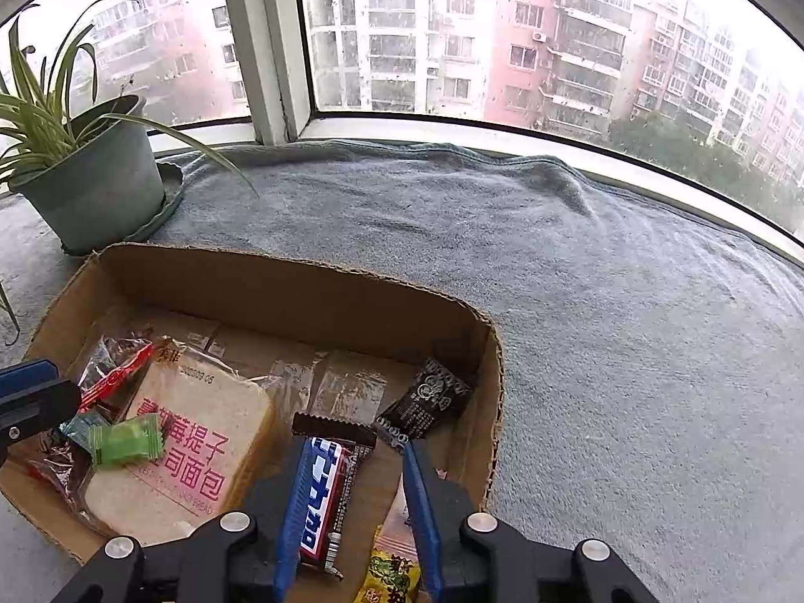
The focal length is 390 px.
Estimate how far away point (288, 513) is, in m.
0.081
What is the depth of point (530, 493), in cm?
18.2
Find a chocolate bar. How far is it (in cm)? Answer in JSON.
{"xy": [324, 501], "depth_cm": 16.2}
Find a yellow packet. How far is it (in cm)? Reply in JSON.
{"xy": [386, 576], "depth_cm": 15.4}
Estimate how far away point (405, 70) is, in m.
0.317
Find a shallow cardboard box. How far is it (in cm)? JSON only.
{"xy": [289, 283], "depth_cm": 20.0}
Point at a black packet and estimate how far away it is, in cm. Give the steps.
Position in the image: (424, 407)
Edge pixels: (392, 446), (454, 375)
Size in pixels = sqrt((454 - 392)^2 + (446 - 375)^2) = 94 px
Actual size ≈ 5.0 cm
Depth = focal length * actual size / size in pixels = 390 * 5.0 / 94 = 20.7 cm
